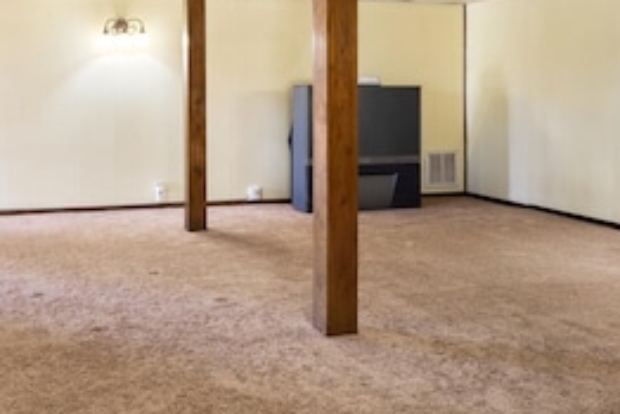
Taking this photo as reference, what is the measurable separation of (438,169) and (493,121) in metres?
0.87

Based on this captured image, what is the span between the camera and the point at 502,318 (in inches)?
160

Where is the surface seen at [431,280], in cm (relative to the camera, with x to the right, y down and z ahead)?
(78, 46, 477)

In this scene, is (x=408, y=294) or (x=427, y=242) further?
(x=427, y=242)

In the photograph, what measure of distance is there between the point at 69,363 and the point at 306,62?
5.24 meters

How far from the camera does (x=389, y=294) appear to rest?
173 inches

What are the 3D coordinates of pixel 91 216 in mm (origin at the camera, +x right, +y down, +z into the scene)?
(-2313, 103, 6463)

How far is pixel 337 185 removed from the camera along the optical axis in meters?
3.46

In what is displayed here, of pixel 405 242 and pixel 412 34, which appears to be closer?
pixel 405 242

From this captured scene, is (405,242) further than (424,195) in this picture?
No

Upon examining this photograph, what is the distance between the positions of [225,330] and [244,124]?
4.10 metres

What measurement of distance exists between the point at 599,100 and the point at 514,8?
1.58m

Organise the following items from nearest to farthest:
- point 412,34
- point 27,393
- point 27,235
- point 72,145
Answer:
1. point 27,393
2. point 27,235
3. point 72,145
4. point 412,34

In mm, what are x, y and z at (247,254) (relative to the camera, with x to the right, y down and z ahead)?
(-540, 359, 5240)

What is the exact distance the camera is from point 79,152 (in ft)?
21.7

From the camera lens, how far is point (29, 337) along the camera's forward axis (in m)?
3.31

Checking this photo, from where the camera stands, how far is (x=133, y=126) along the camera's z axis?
681 cm

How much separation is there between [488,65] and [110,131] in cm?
467

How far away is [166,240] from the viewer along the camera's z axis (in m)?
5.60

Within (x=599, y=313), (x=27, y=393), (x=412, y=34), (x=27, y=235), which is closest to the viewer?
(x=27, y=393)

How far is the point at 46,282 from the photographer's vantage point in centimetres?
423

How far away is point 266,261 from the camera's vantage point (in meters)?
5.05

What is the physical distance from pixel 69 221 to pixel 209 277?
2.42 m
